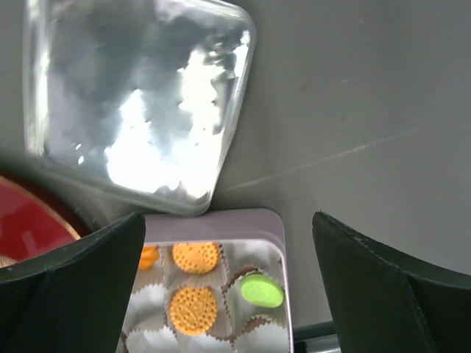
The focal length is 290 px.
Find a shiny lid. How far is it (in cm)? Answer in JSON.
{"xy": [133, 103], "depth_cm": 25.8}
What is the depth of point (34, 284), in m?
0.065
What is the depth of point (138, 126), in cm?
26.5
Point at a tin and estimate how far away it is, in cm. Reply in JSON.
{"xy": [276, 221], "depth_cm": 26.4}
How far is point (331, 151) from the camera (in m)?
0.255
